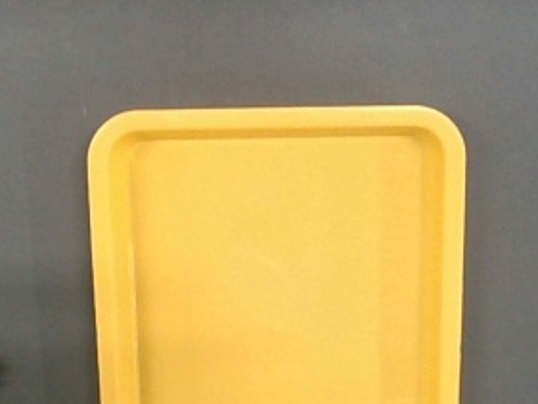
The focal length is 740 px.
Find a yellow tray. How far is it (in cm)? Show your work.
Pixel: (278, 247)
Edge pixels: (98, 325), (460, 325)
Size in pixels = 460 - 98 = 362 px
Real size ~ 26.3 cm
Distance = focal length * real size / size in pixels = 740 * 26.3 / 362 = 53.8 cm
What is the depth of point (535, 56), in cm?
52.9
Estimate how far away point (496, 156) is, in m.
0.541
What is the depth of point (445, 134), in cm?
51.4
